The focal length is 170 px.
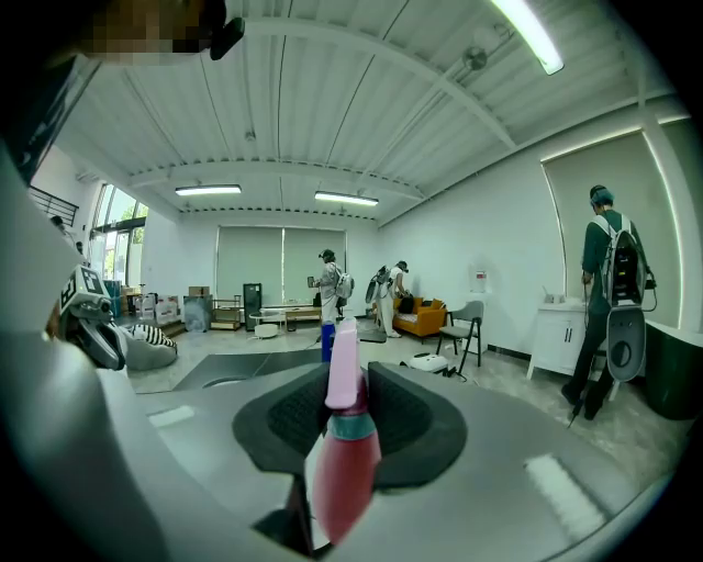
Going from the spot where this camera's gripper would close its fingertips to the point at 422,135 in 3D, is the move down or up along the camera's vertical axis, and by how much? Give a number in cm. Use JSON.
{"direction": "up", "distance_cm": 197.8}

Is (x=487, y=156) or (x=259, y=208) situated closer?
(x=487, y=156)

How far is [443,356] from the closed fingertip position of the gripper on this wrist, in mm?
2599

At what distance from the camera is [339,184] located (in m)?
3.024

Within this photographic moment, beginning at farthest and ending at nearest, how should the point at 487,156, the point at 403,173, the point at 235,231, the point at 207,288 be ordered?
the point at 235,231, the point at 207,288, the point at 403,173, the point at 487,156

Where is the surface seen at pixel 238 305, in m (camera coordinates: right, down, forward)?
(-2.802, 0.620, 3.669)

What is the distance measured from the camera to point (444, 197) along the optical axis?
2.786 m

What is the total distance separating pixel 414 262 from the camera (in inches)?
145.03

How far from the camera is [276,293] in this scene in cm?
423.8

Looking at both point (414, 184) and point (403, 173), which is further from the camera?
point (414, 184)

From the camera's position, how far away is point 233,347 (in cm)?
235.9

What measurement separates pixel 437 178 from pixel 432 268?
176.6 centimetres

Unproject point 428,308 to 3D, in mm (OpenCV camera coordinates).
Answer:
(1450, 527, 2922)

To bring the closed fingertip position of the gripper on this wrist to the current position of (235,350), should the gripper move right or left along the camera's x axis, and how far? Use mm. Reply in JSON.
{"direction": "left", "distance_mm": 1859}

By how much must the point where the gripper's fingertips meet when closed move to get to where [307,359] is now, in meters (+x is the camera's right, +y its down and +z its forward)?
(-0.152, 0.230, 0.448)

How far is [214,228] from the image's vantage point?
360.5 centimetres

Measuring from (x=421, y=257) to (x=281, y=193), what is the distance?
3.340 metres

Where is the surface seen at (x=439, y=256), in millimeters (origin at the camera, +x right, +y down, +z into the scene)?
(1728, -480, 3004)

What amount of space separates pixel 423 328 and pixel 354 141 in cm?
307.7

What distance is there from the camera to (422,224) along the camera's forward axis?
3.405 meters

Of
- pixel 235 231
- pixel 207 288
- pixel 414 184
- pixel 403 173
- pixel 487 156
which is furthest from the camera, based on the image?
pixel 235 231

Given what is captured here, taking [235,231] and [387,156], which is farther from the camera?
[235,231]

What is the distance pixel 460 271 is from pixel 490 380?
1.810 metres

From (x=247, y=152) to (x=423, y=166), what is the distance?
2.765 meters

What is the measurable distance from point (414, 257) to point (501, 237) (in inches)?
76.16

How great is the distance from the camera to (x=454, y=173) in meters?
2.284

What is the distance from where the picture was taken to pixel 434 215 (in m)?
3.067
